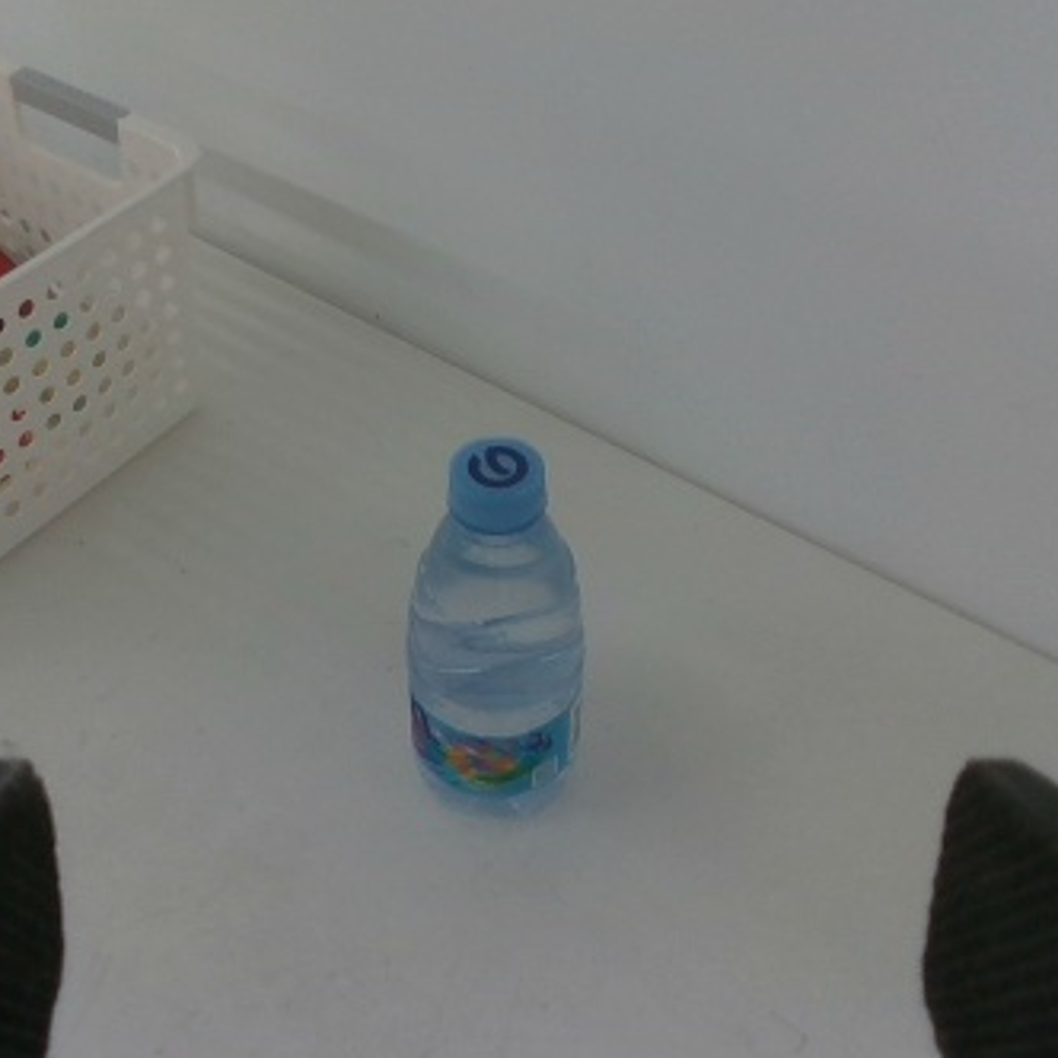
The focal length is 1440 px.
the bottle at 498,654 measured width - 6 cm
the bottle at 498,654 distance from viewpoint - 48 cm
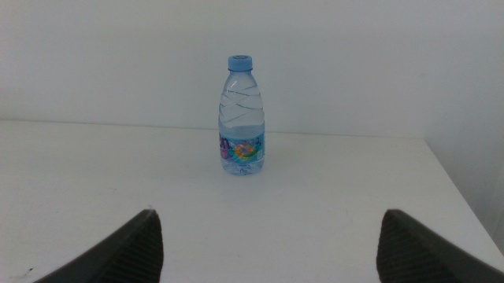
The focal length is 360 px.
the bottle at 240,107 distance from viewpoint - 46 cm
